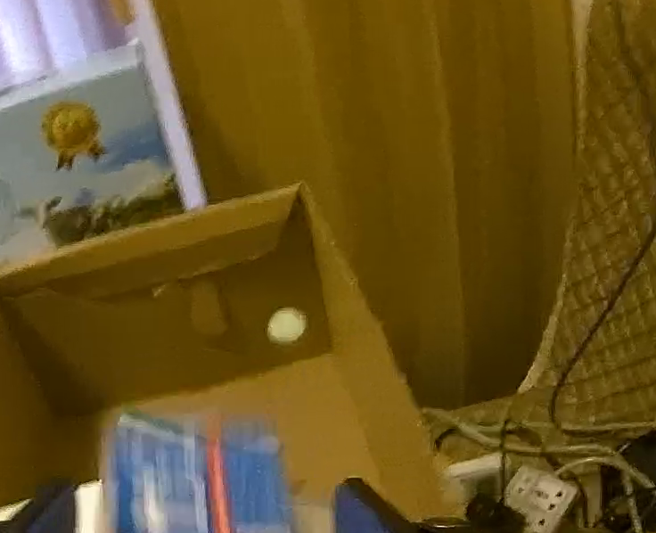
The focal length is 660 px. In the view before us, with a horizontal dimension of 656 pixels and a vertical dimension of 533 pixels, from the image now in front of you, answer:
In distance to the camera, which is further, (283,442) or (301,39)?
(301,39)

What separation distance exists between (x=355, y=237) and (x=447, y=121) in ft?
0.597

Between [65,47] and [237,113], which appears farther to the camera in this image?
[65,47]

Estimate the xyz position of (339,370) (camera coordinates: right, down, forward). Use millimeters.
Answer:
(8, 71, 455)

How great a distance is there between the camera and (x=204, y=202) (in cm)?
72.6

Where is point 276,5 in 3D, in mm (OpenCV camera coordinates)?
(-45, -273, 662)

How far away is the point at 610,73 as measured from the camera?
0.660 m

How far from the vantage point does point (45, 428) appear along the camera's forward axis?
413mm

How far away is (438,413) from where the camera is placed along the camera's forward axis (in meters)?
0.853

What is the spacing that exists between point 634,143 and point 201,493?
2.182 feet

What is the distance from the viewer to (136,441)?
5.25 inches

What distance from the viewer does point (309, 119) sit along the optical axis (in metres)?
0.730

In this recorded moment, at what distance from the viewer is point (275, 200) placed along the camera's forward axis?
403mm

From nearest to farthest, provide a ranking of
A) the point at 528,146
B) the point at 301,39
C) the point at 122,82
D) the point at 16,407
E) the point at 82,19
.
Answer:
1. the point at 16,407
2. the point at 122,82
3. the point at 301,39
4. the point at 528,146
5. the point at 82,19

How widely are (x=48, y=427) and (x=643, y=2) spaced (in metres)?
0.668

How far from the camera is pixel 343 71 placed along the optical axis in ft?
2.357

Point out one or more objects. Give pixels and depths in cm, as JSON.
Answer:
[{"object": "power strip", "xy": [546, 500], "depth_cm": 67.1}]

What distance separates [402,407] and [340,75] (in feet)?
1.769
